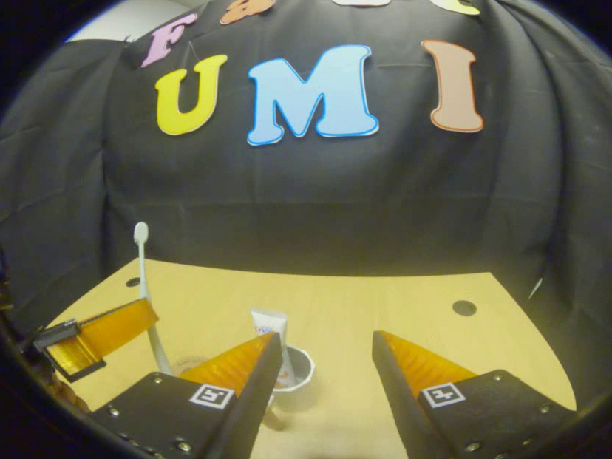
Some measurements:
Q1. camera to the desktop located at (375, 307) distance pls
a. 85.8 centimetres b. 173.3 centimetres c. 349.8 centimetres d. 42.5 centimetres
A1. d

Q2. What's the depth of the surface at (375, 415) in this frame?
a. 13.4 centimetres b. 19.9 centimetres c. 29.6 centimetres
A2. b

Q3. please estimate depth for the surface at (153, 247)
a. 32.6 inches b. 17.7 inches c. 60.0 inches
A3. a

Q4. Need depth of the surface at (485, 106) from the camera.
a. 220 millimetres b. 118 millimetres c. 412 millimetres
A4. c

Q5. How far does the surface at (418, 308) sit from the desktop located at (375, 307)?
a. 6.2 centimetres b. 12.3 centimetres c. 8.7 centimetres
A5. c

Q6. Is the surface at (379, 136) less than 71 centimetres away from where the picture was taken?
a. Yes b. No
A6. a

